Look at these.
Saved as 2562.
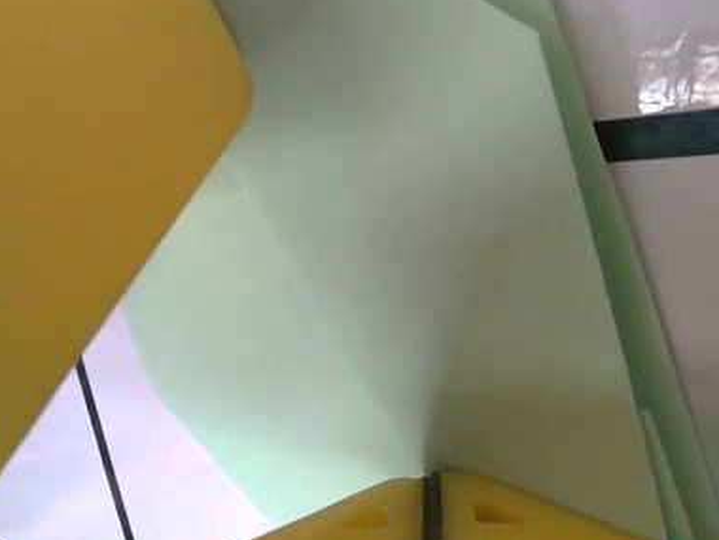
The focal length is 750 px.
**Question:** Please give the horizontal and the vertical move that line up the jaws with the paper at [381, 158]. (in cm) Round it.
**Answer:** Left by 1 cm, up by 4 cm

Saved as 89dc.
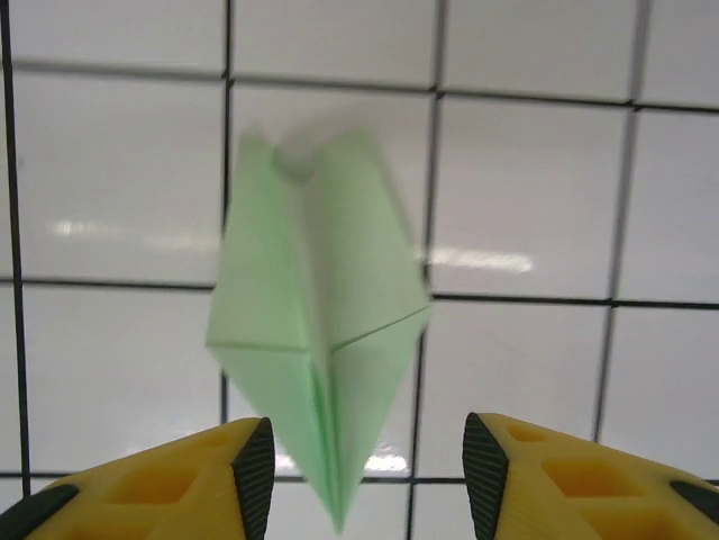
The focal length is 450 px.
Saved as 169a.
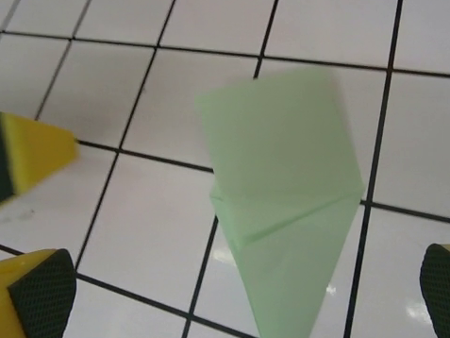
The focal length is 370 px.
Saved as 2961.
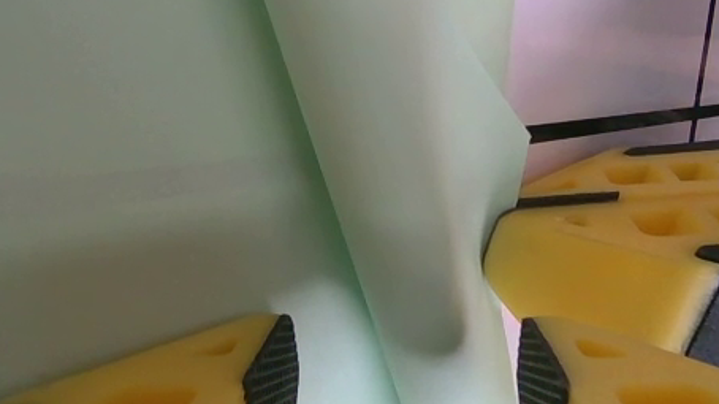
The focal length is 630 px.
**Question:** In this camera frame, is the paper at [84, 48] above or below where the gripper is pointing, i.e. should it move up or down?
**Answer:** Up

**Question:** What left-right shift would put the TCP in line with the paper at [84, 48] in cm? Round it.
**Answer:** Left by 4 cm

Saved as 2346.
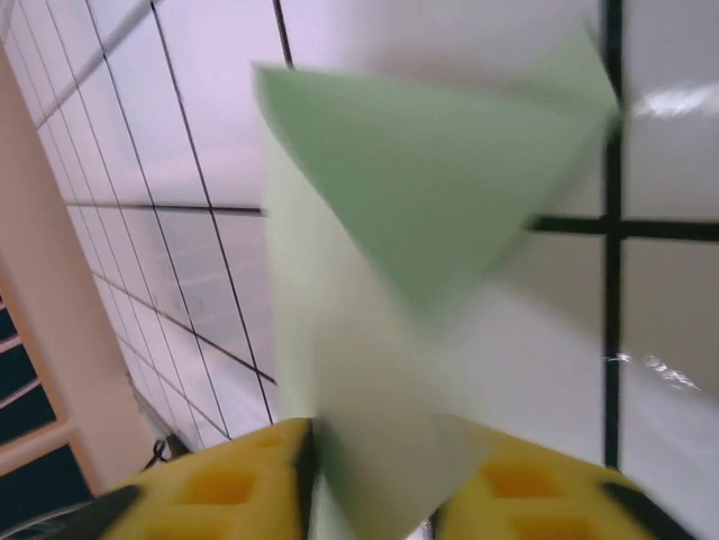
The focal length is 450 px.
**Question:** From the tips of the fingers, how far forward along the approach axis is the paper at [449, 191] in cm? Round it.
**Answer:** 3 cm

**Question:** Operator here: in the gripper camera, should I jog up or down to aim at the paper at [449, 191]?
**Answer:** Up

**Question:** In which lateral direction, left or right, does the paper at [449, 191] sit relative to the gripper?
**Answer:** Right

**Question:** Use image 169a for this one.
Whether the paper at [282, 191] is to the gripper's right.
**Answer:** Yes

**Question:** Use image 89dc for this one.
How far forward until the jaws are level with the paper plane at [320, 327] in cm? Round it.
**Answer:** 12 cm

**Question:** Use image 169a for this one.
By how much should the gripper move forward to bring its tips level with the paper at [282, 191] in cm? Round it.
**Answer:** 15 cm

